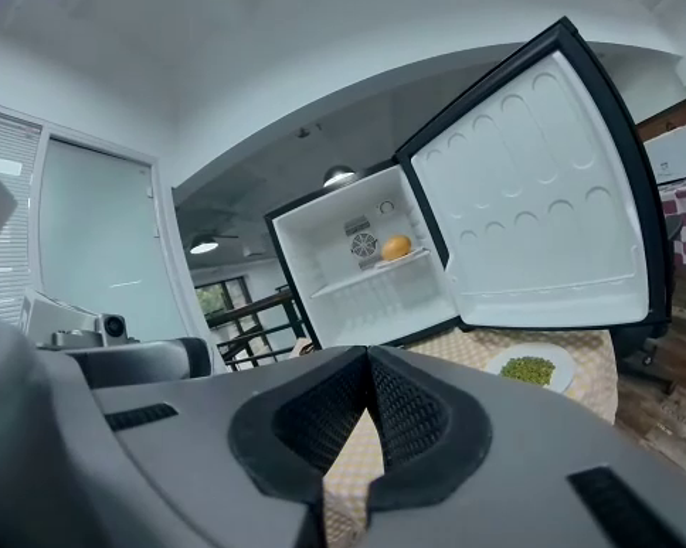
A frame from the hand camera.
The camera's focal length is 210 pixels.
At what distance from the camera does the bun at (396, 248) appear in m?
Estimated at 0.582m.
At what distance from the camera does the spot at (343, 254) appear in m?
Estimated at 0.762m.
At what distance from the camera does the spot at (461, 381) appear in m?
Estimated at 0.069m.
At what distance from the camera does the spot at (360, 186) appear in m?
Estimated at 0.538m.
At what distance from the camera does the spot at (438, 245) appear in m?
Estimated at 0.449m.
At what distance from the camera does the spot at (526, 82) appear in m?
Estimated at 0.169m.
